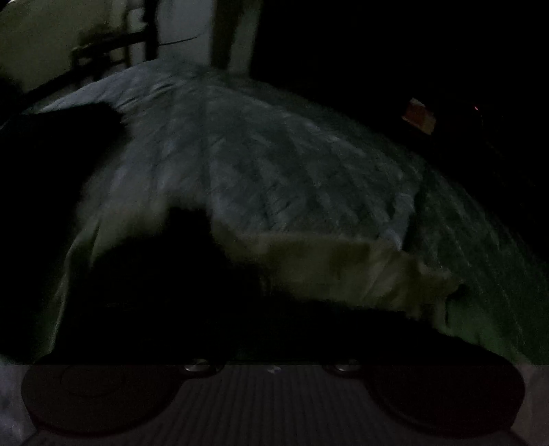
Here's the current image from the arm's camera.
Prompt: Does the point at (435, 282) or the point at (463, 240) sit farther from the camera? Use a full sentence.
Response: From the camera's viewpoint, the farther of the point at (435, 282) and the point at (463, 240) is the point at (463, 240).

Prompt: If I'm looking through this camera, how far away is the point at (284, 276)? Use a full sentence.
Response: The distance from the camera to the point at (284, 276) is 14.6 cm.

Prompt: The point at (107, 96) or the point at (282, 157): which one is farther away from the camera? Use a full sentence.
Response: Between the point at (107, 96) and the point at (282, 157), the greater distance from the camera belongs to the point at (107, 96).

